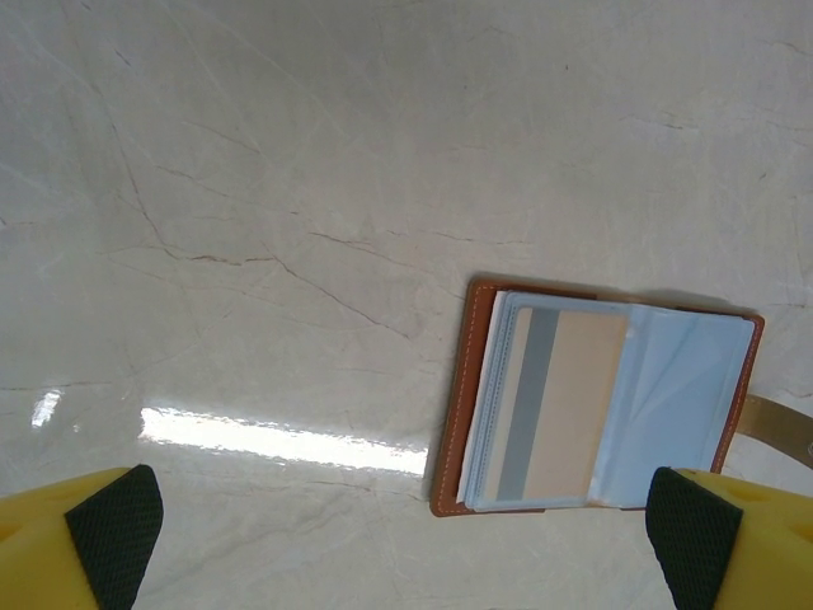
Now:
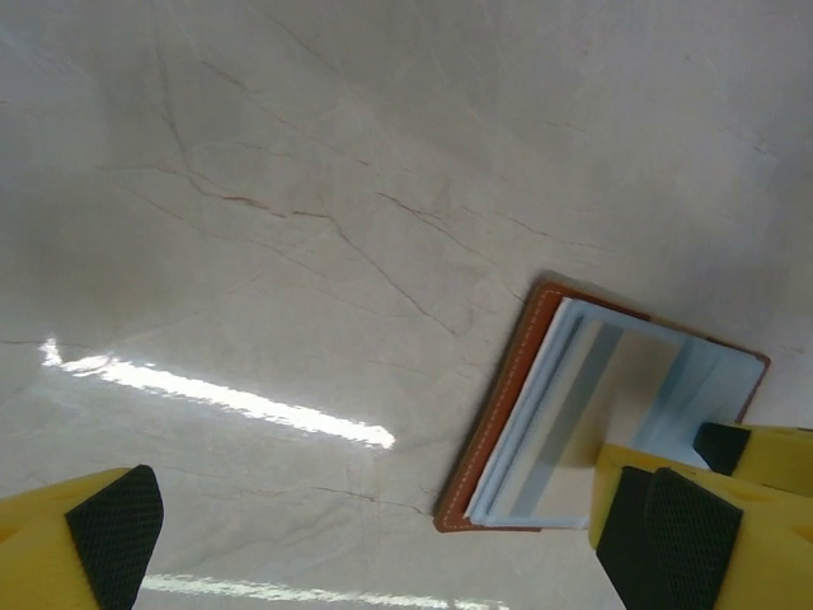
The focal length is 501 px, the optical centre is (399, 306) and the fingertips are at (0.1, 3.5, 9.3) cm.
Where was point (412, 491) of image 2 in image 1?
[403, 479]
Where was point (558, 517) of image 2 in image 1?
[551, 498]
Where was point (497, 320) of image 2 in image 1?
[444, 320]
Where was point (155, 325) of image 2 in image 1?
[159, 360]
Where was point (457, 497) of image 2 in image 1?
[445, 483]
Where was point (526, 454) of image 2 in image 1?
[497, 439]
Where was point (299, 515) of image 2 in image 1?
[306, 506]
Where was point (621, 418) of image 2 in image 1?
[588, 394]
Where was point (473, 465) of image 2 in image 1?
[452, 452]
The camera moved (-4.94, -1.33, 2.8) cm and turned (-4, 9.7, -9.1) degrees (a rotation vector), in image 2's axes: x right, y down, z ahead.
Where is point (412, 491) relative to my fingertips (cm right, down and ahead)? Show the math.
Match in image 1: (403, 479)
Lens distortion: small
With the camera's turn undone = (403, 479) rotated by (4, -9.7, 9.1) degrees = (294, 435)
Parallax in x = 294 - 412 = -118 px
Pixels from centre = 294 - 399 = -105 px
Depth = (focal length × move right - pixels from centre × move ahead) / parallax = (501 × (-4.94) - (-105) × 2.8) / (-118) = (-2474.94 - (-294)) / (-118) = -2180.94 / (-118) = 18.5 cm
Right of the camera = (x - centre x) × depth / focal length = (412 - 399) × 18.5 / 501 = 0.5 cm
Down from the camera = (y - centre y) × depth / focal length = (491 - 306) × 18.5 / 501 = 6.8 cm
From the fingertips = (right, down, depth) - fingertips = (0.5, 6.8, 18.5) - (0.1, 3.5, 9.3) = (0.4, 3.3, 9.2) cm
Between the fingers? no
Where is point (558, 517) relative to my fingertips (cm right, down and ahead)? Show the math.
Match in image 1: (551, 498)
Lens distortion: small
With the camera's turn undone = (551, 498) rotated by (4, -9.7, 9.1) degrees = (432, 468)
Parallax in x = 432 - 558 = -126 px
Pixels from centre = 432 - 399 = 33 px
Depth = (focal length × move right - pixels from centre × move ahead) / parallax = (501 × (-4.94) - 33 × 2.8) / (-126) = (-2474.94 - 92.4) / (-126) = -2567.34 / (-126) = 20.4 cm
Right of the camera = (x - centre x) × depth / focal length = (558 - 399) × 20.4 / 501 = 6.5 cm
Down from the camera = (y - centre y) × depth / focal length = (517 - 306) × 20.4 / 501 = 8.6 cm
From the fingertips = (right, down, depth) - fingertips = (6.5, 8.6, 20.4) - (0.1, 3.5, 9.3) = (6.4, 5.1, 11.1) cm
Between the fingers? no
